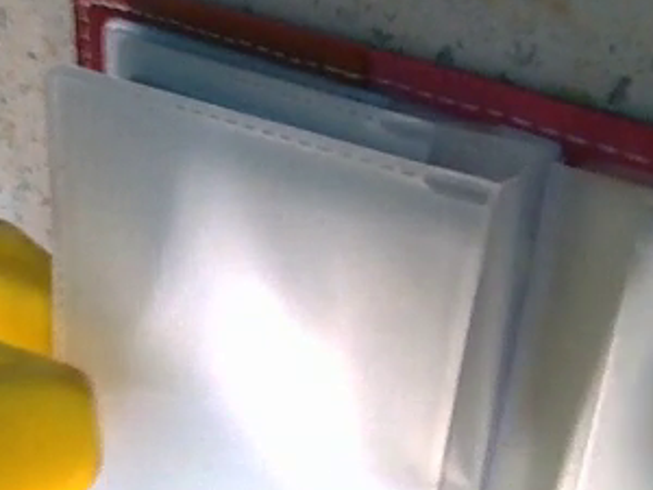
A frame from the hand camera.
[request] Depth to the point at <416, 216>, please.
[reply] The point at <416, 216> is at a depth of 0.089 m.
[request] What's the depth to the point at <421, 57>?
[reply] Seen from the camera, the point at <421, 57> lies at a depth of 0.094 m.
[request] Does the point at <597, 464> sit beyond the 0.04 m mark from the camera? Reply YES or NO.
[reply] YES
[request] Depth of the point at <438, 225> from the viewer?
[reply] The distance between the lens and the point at <438, 225> is 0.087 m.
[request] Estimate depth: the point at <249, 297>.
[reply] The point at <249, 297> sits 0.105 m from the camera.
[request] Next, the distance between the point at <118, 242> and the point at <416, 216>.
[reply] The Euclidean distance from the point at <118, 242> to the point at <416, 216> measures 0.045 m.
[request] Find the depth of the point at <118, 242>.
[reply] The z-distance from the camera to the point at <118, 242> is 0.114 m.
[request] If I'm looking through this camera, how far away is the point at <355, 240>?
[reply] The point at <355, 240> sits 0.095 m from the camera.
